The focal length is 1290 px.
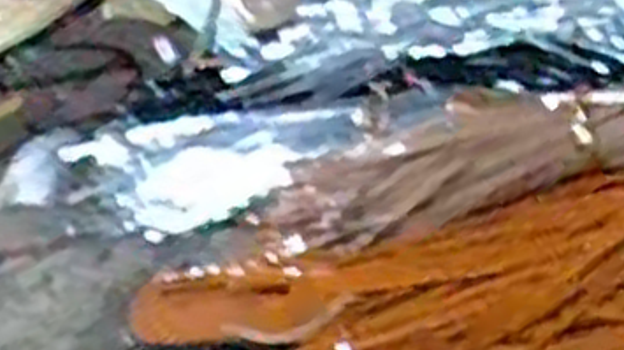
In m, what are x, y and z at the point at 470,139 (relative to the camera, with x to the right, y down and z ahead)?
(0.123, -0.027, 0.998)

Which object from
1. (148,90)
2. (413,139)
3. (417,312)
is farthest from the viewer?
(148,90)

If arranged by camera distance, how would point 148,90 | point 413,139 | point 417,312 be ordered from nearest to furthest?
point 417,312
point 413,139
point 148,90

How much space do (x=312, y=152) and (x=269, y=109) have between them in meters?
0.076

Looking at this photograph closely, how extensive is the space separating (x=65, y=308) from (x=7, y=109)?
24.9 centimetres

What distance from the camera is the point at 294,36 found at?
4.016 ft

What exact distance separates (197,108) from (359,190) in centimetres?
22.9

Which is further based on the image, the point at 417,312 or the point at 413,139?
the point at 413,139

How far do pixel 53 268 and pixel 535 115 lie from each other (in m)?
0.429

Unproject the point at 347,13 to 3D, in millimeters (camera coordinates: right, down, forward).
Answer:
(33, -152, 1213)

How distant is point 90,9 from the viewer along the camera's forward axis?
4.372 feet

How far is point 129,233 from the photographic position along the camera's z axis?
1.122 metres

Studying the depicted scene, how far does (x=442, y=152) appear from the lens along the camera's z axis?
100.8 cm

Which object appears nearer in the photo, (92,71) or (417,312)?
(417,312)

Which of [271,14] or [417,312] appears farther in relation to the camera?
[271,14]

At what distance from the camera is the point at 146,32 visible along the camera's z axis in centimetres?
128.7

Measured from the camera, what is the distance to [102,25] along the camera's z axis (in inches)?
51.58

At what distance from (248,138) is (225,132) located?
24 millimetres

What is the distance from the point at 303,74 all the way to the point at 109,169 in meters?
0.191

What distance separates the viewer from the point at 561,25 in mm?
1100

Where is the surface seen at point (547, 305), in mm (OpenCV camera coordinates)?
(169, 94, 913)

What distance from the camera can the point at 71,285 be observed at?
1.096m

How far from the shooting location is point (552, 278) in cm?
91.1
